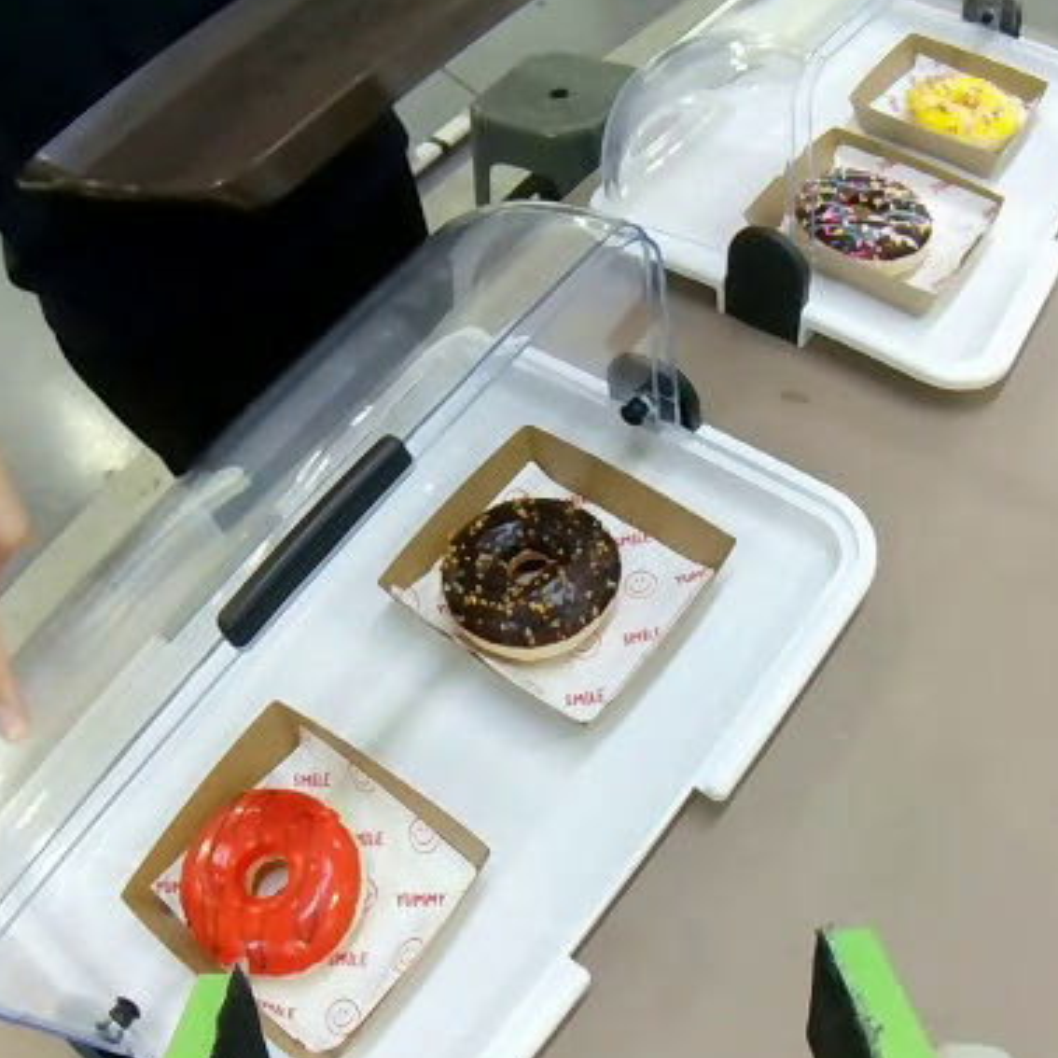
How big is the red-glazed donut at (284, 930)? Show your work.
True size ≈ 8.9 cm
Edges: (272, 790), (272, 975)
Size in pixels = 975 − 790 = 185 px
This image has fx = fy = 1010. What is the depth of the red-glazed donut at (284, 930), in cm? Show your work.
Depth = focal length × true size / size in pixels = 1010 × 8.9 / 185 = 48.6 cm
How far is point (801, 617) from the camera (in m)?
0.504
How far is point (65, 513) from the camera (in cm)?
185.6
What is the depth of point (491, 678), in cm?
52.3
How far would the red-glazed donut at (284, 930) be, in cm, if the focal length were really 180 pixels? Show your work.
Depth = focal length × true size / size in pixels = 180 × 8.9 / 185 = 8.7 cm
